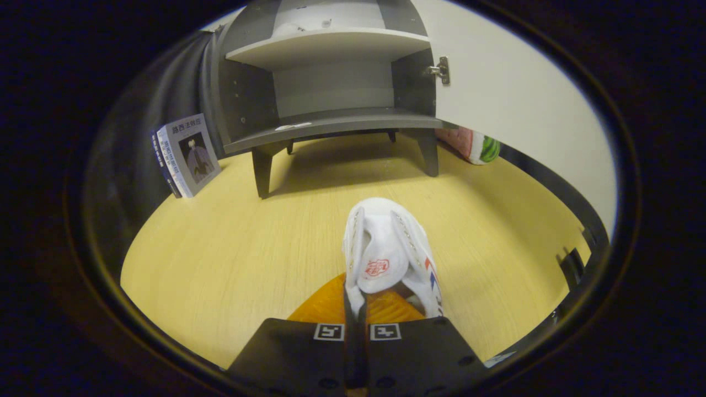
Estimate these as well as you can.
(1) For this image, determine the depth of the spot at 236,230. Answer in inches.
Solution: 9 inches.
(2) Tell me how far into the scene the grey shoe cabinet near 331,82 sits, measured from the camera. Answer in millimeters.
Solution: 384 millimeters.
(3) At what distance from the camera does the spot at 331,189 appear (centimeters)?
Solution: 31 centimeters.
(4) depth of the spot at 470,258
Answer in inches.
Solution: 6 inches.
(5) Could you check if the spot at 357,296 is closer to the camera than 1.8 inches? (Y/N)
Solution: N.
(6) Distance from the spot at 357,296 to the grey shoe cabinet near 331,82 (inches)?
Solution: 21 inches.
